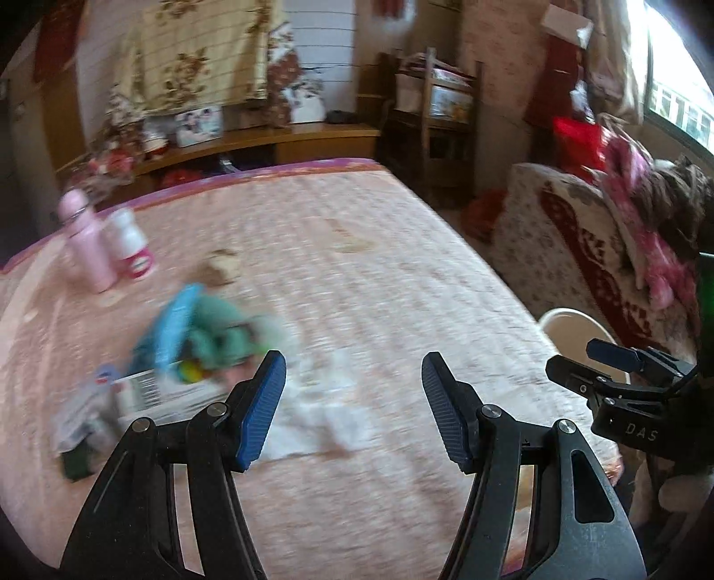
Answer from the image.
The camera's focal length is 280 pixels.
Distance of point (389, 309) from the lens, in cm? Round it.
That's 31 cm.
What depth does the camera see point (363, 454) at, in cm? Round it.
Somewhere near 19 cm.
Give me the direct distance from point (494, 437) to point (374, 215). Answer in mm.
Looks like 442 mm.
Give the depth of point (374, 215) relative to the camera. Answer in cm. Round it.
Roughly 47 cm.
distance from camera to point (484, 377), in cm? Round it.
Close to 25 cm.
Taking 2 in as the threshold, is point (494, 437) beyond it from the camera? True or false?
True
